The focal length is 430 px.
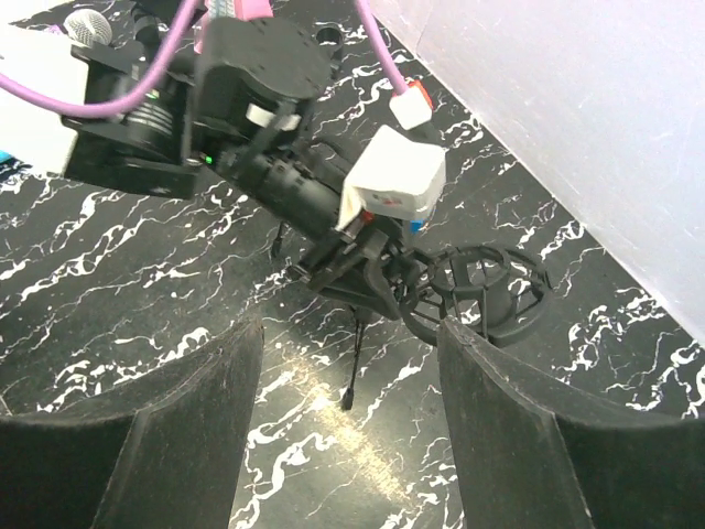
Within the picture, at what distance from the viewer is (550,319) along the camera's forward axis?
0.566m

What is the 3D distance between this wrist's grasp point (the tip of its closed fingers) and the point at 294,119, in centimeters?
15.1

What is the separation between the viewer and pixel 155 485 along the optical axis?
6.9cm

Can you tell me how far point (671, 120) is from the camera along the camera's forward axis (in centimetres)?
46.7

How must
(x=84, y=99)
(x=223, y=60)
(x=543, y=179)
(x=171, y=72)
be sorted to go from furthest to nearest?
1. (x=543, y=179)
2. (x=171, y=72)
3. (x=84, y=99)
4. (x=223, y=60)

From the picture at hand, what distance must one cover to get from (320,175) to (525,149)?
442 mm

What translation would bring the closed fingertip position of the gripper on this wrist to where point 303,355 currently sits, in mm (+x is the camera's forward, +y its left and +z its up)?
(354, 56, -81)

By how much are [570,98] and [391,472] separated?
50.1cm

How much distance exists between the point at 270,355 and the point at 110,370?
6.79 inches

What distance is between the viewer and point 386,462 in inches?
18.72

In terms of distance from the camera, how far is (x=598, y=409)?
0.233 ft

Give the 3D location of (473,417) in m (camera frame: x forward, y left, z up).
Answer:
(0.104, -0.029, -0.036)

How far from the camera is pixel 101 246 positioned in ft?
1.683

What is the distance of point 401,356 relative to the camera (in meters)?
0.520

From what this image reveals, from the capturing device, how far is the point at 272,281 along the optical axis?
0.529 m

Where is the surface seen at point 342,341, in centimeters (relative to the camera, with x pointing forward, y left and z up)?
(51.6, 1.3, -8.6)

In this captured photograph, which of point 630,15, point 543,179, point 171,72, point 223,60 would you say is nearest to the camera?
point 223,60

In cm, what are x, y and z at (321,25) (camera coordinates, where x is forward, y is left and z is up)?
(68.7, 5.1, 38.9)

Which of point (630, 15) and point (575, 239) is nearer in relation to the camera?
point (630, 15)

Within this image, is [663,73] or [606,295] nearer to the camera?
[663,73]

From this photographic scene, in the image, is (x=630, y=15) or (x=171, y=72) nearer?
(x=171, y=72)

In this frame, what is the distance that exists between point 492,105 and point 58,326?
25.05 inches

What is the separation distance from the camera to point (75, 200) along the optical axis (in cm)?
52.8

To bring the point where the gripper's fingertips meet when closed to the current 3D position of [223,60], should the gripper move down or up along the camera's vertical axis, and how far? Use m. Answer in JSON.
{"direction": "up", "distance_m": 0.127}

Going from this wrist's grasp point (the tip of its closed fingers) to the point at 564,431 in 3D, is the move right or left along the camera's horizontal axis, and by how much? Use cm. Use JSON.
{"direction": "right", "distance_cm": 3.1}

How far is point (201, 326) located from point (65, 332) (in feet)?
0.477

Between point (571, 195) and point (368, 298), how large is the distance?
0.423 meters
